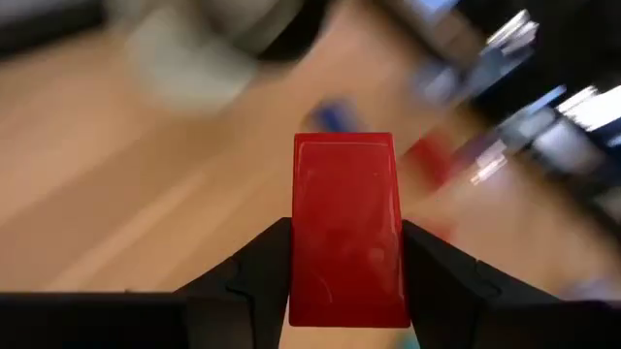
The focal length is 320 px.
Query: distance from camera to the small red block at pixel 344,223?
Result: 9.5 centimeters.
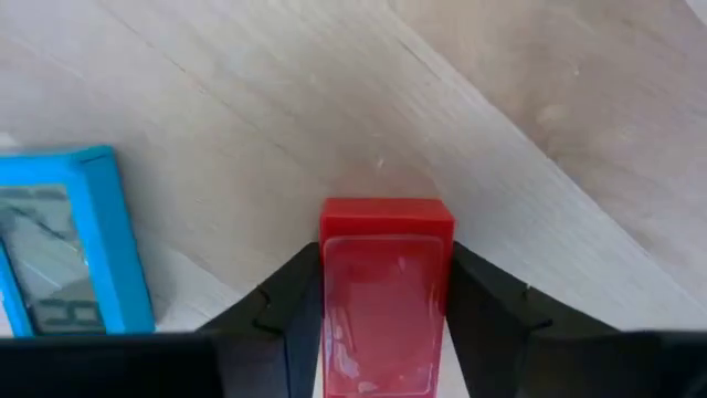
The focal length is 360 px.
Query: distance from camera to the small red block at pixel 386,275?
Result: 9.1 centimeters.
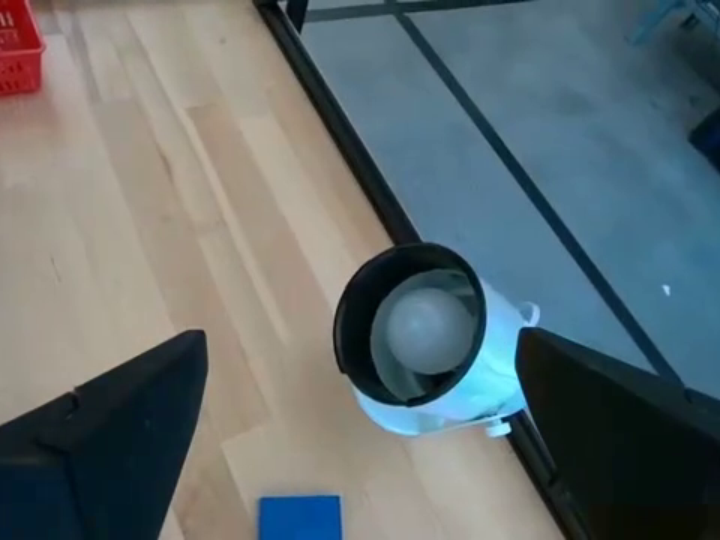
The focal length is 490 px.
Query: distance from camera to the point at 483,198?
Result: 185.5 centimeters.
